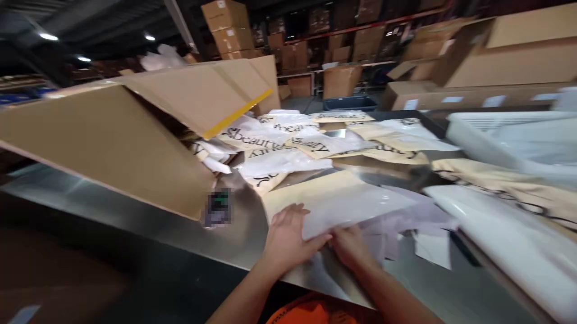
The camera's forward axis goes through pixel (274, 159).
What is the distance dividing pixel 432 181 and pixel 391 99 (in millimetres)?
1569

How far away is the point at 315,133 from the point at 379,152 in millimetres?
354

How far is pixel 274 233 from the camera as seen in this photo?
0.27 m

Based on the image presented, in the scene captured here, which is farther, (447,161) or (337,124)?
(337,124)

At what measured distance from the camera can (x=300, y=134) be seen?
823 mm

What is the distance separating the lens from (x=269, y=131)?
2.683 feet

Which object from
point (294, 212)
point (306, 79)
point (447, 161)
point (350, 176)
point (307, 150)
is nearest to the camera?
point (294, 212)

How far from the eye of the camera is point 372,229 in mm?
329

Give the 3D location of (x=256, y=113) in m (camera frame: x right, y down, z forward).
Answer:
(-0.124, -0.422, 0.980)

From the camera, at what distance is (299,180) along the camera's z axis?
0.58 m

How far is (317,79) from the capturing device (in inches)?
140.53

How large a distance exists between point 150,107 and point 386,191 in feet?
2.38

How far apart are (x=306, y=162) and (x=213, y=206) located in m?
0.40

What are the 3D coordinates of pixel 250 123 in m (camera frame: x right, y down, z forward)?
(-0.136, -0.262, 0.793)

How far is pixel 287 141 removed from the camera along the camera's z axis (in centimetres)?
79.2

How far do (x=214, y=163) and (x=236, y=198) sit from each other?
257mm

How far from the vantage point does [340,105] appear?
1466 mm

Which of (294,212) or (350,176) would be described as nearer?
(294,212)

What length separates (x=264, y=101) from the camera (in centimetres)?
96.1

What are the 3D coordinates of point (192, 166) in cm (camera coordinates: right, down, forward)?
(-28.4, 3.3, 49.0)

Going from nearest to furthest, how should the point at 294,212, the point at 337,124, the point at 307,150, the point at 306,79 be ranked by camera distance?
the point at 294,212, the point at 307,150, the point at 337,124, the point at 306,79

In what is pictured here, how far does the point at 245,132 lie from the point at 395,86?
1.88 m

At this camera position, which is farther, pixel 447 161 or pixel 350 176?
pixel 350 176
